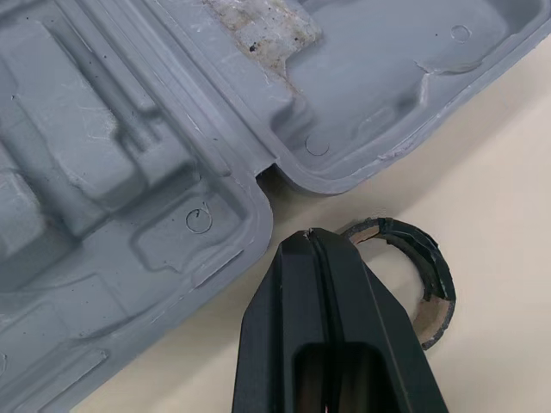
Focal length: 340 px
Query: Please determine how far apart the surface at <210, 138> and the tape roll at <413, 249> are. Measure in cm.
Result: approx. 6.9 centimeters
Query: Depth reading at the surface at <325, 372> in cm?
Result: approx. 6.1 centimeters
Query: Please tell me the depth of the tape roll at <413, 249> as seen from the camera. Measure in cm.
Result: approx. 10.3 centimeters
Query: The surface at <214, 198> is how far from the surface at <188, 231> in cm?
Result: approx. 1.2 centimeters
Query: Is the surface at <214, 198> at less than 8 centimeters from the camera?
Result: no
